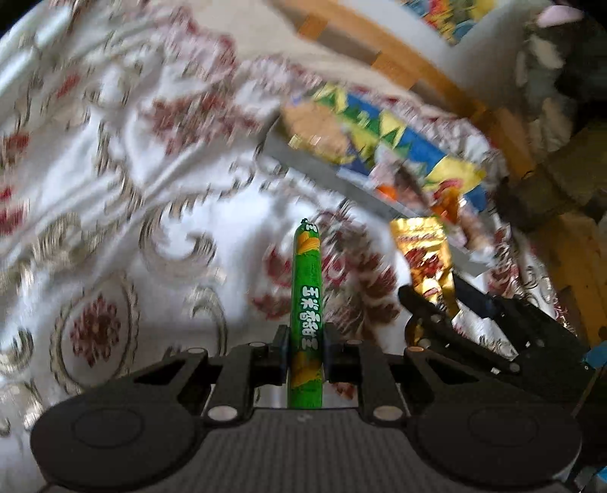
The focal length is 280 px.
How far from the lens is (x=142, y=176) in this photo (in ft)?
0.665

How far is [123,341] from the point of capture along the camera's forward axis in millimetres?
142

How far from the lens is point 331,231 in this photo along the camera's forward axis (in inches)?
11.18

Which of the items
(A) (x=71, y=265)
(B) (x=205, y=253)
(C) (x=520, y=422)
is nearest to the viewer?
(C) (x=520, y=422)

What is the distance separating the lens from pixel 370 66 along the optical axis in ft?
1.738

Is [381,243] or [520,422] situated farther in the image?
[381,243]

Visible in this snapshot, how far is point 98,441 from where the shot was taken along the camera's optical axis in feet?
0.131

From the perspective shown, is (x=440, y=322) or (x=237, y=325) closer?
(x=440, y=322)

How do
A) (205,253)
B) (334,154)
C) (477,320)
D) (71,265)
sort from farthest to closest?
(477,320) > (334,154) > (205,253) > (71,265)

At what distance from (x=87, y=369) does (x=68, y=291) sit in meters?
0.052

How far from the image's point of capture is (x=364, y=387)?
0.072 m

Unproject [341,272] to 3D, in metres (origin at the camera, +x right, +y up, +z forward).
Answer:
(0.033, -0.009, 0.268)

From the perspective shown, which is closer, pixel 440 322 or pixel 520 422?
pixel 520 422

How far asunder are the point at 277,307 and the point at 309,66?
45.8 centimetres

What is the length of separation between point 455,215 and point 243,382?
376 mm

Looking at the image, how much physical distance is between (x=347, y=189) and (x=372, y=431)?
0.996ft

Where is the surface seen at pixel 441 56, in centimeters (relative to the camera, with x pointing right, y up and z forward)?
(35.8, 54.7, 52.7)

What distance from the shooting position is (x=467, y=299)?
20.2 cm

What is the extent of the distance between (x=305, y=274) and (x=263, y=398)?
9.1 centimetres

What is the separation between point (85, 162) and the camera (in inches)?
6.22

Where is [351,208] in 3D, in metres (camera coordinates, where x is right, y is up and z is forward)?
(0.053, 0.064, 0.324)

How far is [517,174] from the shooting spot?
0.504 metres

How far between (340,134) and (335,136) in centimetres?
1.3
